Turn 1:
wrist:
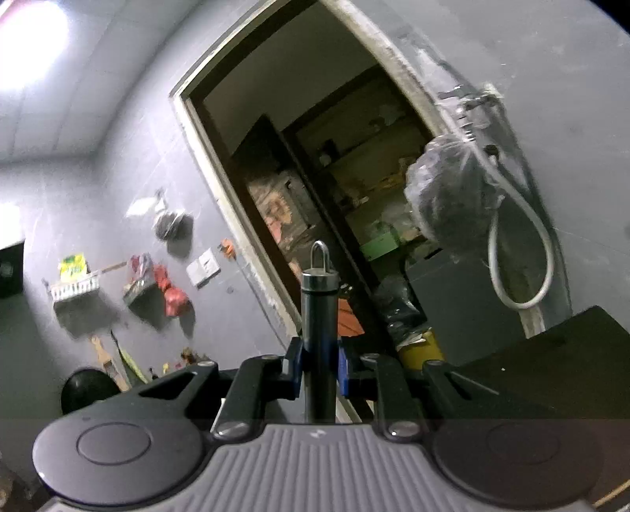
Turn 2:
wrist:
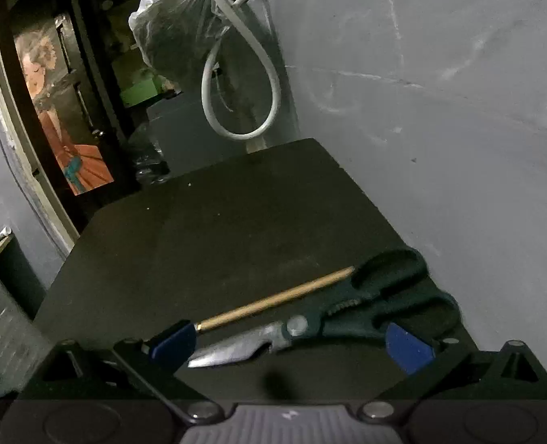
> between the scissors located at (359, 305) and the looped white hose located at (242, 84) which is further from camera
The looped white hose
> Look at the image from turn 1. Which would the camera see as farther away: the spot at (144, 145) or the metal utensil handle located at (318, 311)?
The spot at (144, 145)
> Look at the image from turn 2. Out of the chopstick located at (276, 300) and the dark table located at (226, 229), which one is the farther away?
The dark table
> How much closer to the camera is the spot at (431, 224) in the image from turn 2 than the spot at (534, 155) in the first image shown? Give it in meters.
0.24 m
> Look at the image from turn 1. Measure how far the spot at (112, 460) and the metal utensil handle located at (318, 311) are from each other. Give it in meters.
0.10 m
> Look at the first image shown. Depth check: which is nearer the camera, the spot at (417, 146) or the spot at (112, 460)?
The spot at (112, 460)
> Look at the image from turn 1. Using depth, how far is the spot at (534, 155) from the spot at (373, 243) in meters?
1.62 m
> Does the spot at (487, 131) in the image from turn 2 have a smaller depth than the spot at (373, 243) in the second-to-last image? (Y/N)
Y
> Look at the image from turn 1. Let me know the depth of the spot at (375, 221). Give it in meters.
2.12 m
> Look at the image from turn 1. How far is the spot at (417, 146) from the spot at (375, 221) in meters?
0.64 m
